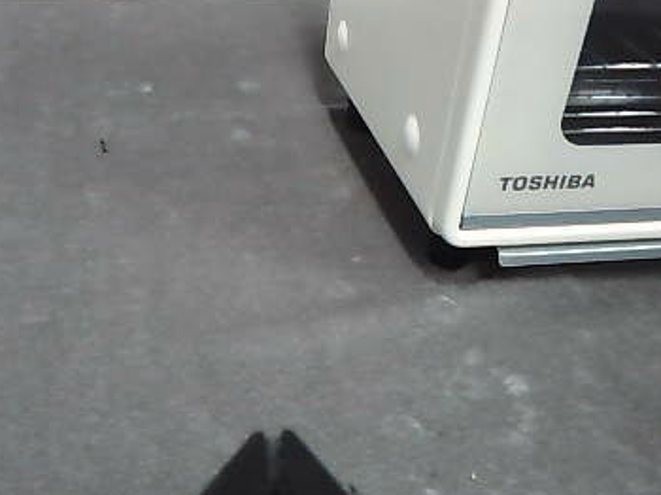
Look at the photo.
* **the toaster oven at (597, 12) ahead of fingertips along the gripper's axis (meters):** 0.209
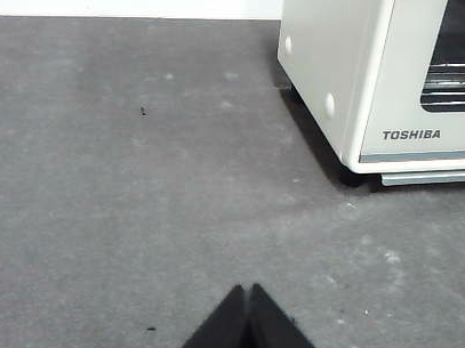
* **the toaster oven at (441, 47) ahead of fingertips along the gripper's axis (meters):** 0.212
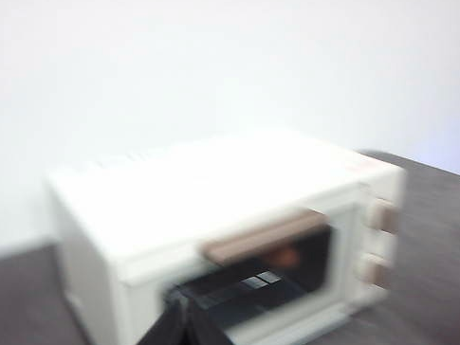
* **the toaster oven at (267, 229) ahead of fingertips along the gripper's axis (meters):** 0.259
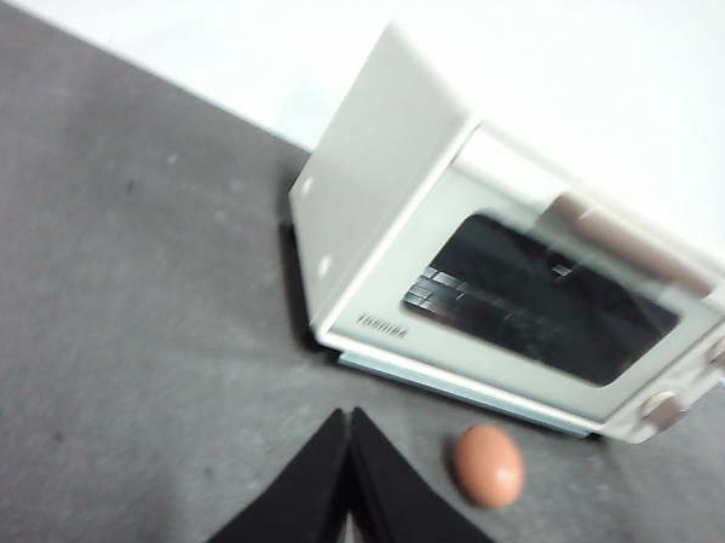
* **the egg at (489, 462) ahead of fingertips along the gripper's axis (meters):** 0.205
